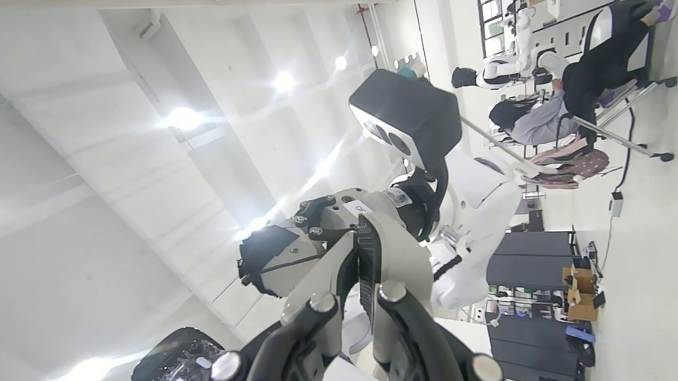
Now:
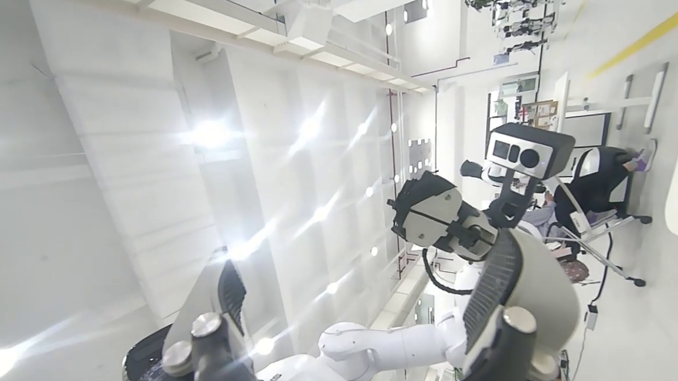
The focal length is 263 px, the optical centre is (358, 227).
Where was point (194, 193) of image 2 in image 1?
[193, 183]
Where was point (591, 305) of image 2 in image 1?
[615, 192]
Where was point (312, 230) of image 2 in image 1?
[319, 188]
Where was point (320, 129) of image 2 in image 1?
[295, 79]
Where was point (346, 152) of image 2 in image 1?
[330, 96]
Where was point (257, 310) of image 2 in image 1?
hidden
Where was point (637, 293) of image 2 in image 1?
[664, 169]
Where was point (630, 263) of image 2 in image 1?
[656, 137]
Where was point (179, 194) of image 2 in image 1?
[180, 189]
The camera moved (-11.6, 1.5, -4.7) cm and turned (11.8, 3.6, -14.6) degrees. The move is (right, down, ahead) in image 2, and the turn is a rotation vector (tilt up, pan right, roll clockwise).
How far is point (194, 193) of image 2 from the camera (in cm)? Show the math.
Same point in image 1: (193, 183)
Lens distortion: small
With the camera's turn undone = (193, 183) rotated by (-11.8, -3.6, 14.6) degrees = (185, 194)
Shift in x = 185 - 194 = -9 px, too small to triangulate
Depth ~ 416.0 cm
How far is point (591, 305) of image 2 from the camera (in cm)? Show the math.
Same point in image 1: (615, 192)
Lens distortion: small
With the camera's turn undone = (615, 192) rotated by (-11.8, -3.6, 14.6) degrees = (583, 308)
Shift in x = 583 - 591 = -8 px, too small to triangulate
Depth ~ 274.9 cm
